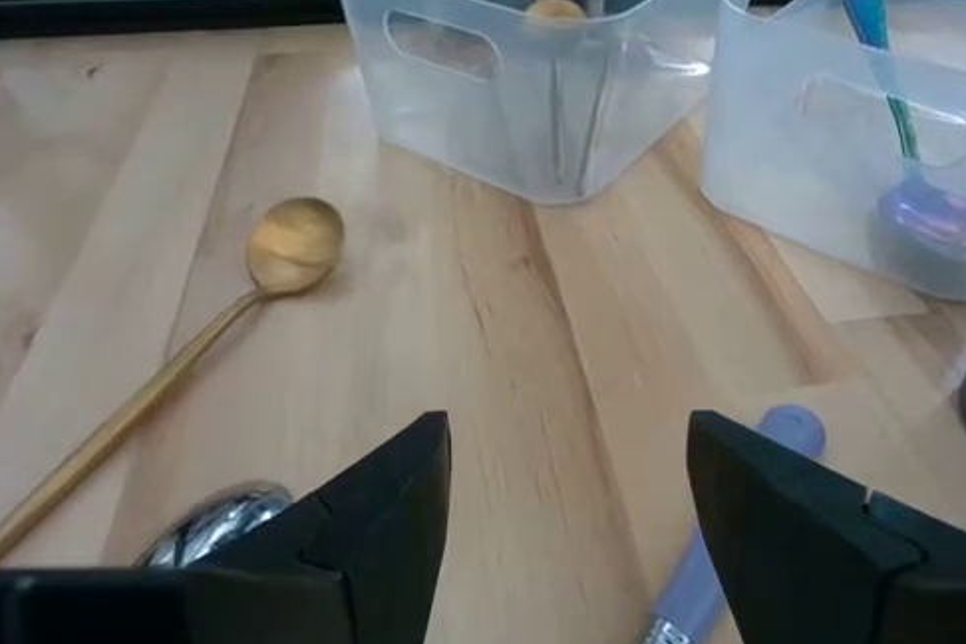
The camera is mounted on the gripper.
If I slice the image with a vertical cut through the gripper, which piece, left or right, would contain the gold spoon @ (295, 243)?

left

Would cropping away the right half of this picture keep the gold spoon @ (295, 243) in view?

yes

